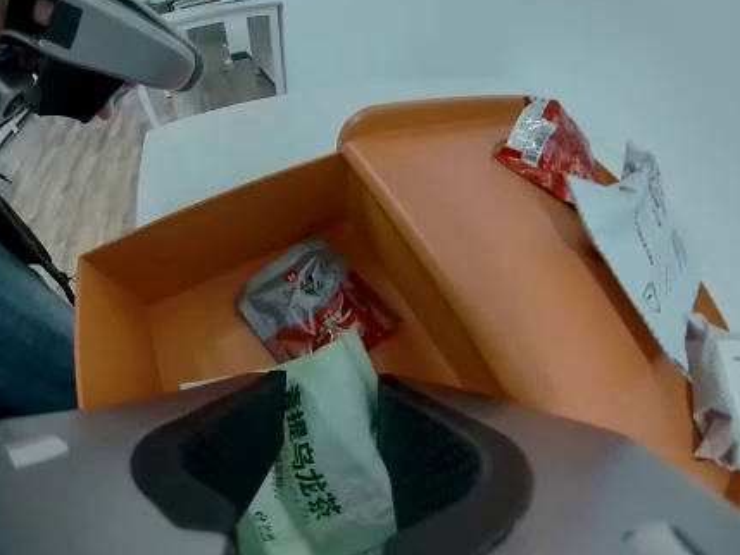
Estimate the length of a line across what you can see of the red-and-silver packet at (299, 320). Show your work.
Actual size ≈ 5.9 cm
Edge pixels: (266, 347), (357, 276)
Size in the image = sqrt((357 - 266)^2 + (347 - 276)^2) = 115 px
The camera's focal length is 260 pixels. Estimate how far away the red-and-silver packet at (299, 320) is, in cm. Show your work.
Distance = focal length * actual size / size in the image = 260 * 5.9 / 115 = 13.3 cm
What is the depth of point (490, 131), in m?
0.12
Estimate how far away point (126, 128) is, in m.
1.71
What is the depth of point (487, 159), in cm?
11.2
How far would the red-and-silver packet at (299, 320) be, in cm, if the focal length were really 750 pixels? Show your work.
Distance = focal length * actual size / size in the image = 750 * 5.9 / 115 = 38.5 cm
